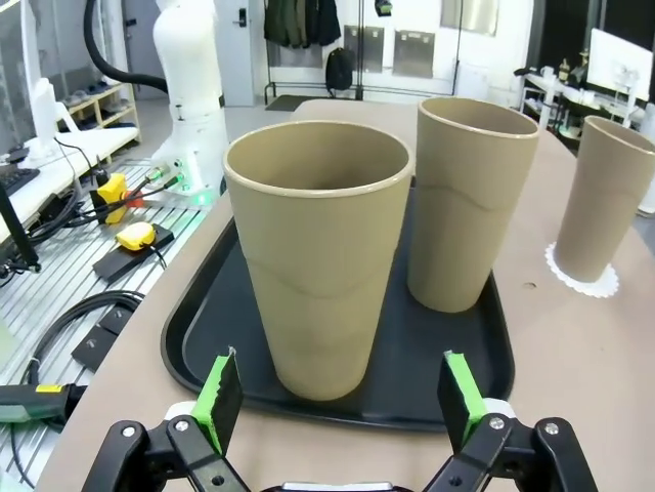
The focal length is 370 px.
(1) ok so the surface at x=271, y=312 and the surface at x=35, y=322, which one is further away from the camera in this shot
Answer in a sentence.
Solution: The surface at x=35, y=322, it's more distant.
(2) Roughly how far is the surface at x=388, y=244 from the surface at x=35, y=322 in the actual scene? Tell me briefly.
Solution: Straight line: 586 mm.
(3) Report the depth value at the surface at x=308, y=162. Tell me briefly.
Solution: 204 mm or so.
